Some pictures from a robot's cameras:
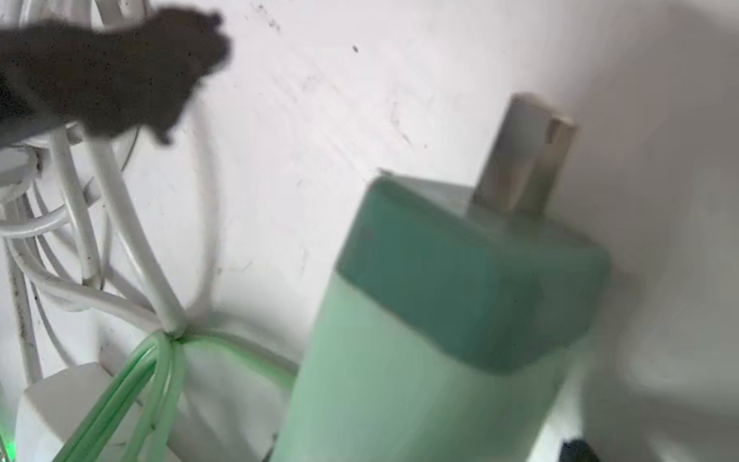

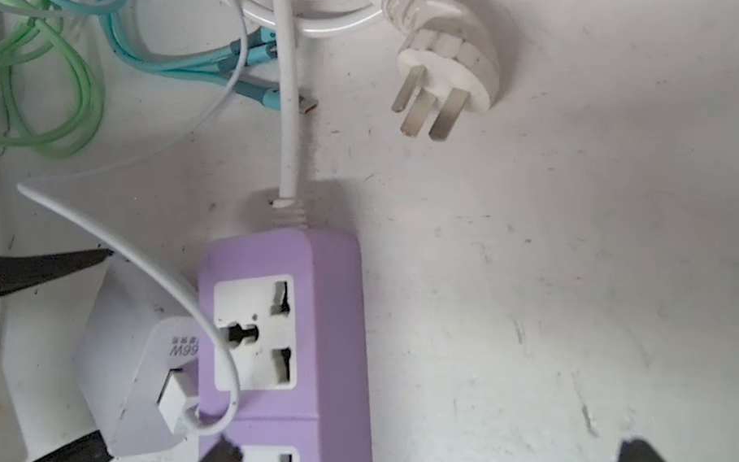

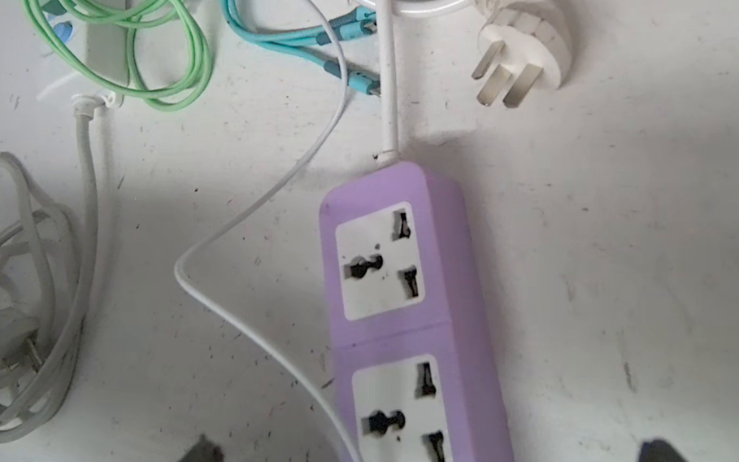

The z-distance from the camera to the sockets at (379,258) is 20.5 cm.
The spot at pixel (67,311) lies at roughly 35.1 cm from the camera.
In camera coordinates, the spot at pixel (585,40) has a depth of 19.6 cm.
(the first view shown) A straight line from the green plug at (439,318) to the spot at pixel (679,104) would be 4.6 cm long.
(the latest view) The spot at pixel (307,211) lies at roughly 26.2 cm from the camera.
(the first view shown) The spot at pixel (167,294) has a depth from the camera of 18.0 cm.
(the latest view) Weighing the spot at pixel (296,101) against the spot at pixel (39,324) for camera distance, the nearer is the spot at pixel (296,101).
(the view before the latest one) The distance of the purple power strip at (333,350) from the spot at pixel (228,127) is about 10.9 cm.
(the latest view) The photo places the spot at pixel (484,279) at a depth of 20.9 cm.
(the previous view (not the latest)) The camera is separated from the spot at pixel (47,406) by 29.2 cm.
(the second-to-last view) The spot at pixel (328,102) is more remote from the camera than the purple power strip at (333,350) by 2.9 cm.
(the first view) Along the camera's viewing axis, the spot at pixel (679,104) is 7.4 cm out.
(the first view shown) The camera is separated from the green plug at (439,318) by 6.5 cm.
